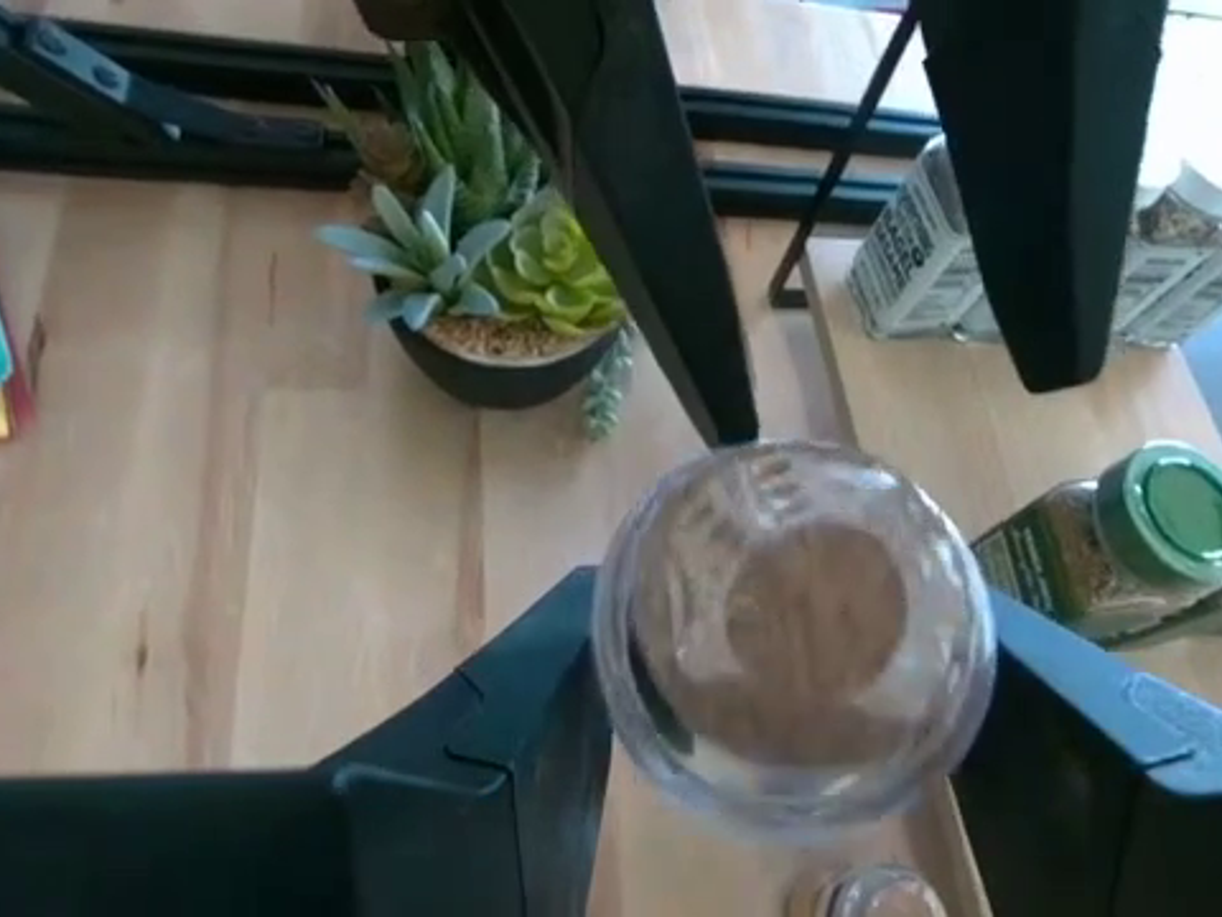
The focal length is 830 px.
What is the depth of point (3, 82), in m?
0.312
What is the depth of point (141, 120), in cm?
33.8
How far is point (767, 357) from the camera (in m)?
0.408
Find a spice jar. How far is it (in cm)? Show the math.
Location: (1131, 538)
Edges: (1086, 480), (1156, 619)
Apparent span = √((1156 − 1086)² + (619 − 480)²) = 156 px
Real span ≈ 4.6 cm
Depth = focal length × real span ÷ apparent span = 830 × 4.6 ÷ 156 = 24.5 cm
